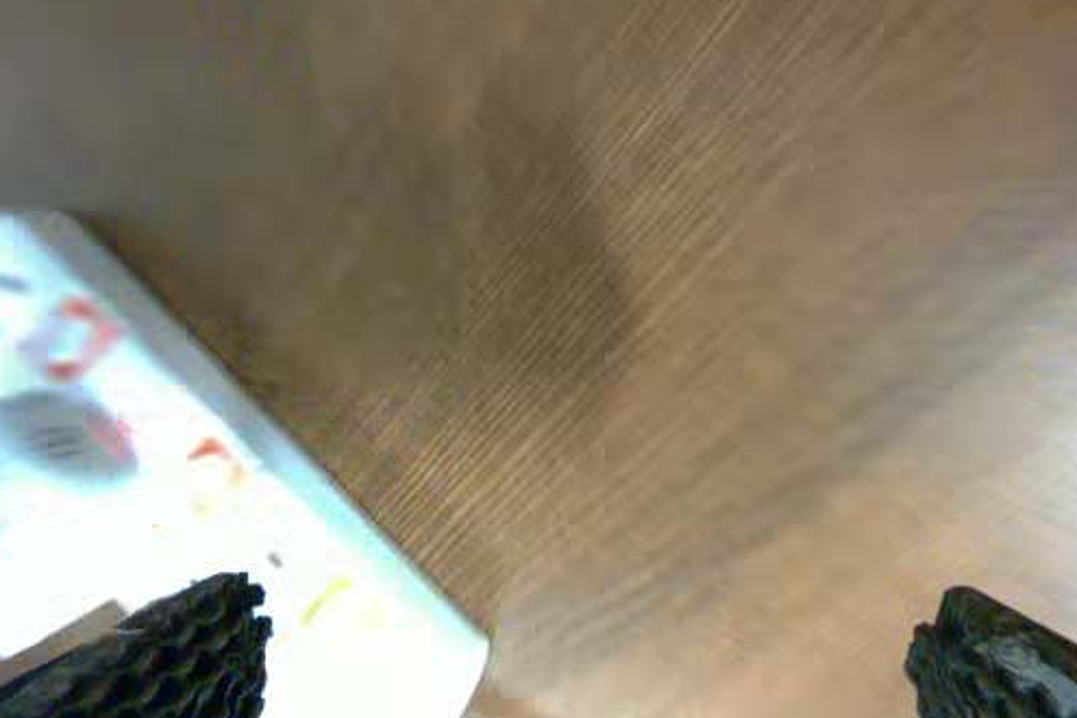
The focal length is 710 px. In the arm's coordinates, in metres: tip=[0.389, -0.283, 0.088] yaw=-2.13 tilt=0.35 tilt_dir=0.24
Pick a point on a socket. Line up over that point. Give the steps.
Socket: at (129, 471)
Going straight down, the gripper lands at: (692, 423)
Gap right in the picture ≈ -0.146 m
Gap up in the picture ≈ -0.014 m
Picture right, in the arm's axes = (cos(yaw), sin(yaw)) = (cos(-2.13), sin(-2.13)) = (-0.531, -0.848)
Picture up, in the arm's axes = (-sin(yaw), cos(yaw)) = (0.848, -0.531)
Move = gap right × picture right + gap up × picture up = -0.146 × (-0.531, -0.848) + (-0.014) × (0.848, -0.531) = (0.066, 0.131) m
Target = tip + move = (0.389, -0.283) + (0.066, 0.131) = (0.455, -0.152) m
Length of the move = √(0.066² + 0.131²) = 0.147 m
Lined up to begin with (within 0.02 m)? 0.147 ≥ 0.02, so no
